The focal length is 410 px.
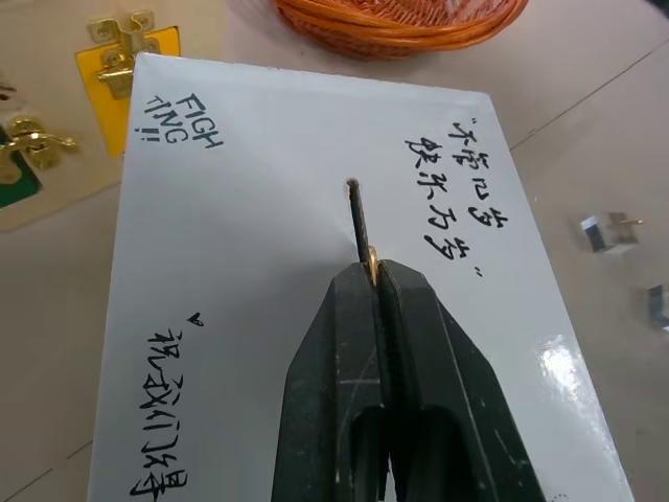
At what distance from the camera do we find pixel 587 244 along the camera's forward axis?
33.2 centimetres

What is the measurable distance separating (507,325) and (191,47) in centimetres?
19.4

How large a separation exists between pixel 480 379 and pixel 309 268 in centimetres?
6.0

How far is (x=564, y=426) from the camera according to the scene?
111 millimetres

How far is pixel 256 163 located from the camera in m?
0.12

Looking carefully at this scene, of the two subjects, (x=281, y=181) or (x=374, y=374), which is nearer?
(x=374, y=374)

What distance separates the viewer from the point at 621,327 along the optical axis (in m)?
0.30

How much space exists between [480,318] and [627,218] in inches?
12.68

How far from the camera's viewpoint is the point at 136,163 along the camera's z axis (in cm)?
11.7

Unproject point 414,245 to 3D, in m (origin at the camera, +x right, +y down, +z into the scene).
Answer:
(0.023, -0.002, 0.125)

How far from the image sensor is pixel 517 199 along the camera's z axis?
145 mm

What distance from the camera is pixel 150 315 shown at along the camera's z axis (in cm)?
9.9

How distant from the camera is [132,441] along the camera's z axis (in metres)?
0.09

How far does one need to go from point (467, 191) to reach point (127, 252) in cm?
10.6

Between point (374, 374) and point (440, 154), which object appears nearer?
point (374, 374)

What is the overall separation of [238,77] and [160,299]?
80 millimetres

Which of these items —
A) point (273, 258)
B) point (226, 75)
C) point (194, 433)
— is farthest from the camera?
point (226, 75)

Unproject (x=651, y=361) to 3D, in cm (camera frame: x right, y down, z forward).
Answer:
(22.9, 8.0, 29.7)

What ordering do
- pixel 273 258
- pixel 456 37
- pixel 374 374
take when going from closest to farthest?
pixel 374 374
pixel 273 258
pixel 456 37

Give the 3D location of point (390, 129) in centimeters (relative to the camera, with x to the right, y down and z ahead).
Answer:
(1.9, -4.3, 14.4)

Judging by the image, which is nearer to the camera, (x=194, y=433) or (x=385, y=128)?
(x=194, y=433)

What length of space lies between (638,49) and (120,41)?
1.892ft

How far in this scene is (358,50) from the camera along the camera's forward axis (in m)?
0.34
